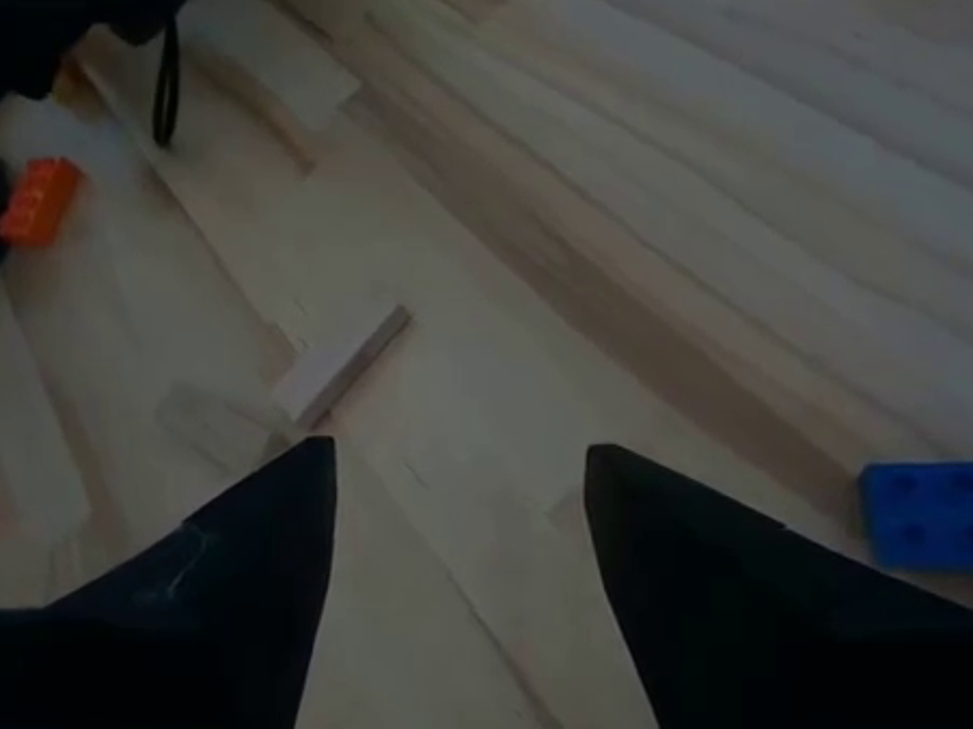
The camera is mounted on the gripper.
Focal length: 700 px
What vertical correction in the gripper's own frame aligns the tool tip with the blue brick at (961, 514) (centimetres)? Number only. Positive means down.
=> 7.1
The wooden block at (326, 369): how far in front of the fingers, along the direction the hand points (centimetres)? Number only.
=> 22.2
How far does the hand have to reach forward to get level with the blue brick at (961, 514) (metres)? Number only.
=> 0.089
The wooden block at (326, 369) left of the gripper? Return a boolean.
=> true
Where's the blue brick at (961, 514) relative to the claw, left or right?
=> right
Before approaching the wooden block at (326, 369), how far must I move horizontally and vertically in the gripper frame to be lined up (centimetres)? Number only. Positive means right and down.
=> [-4.8, 7.7]
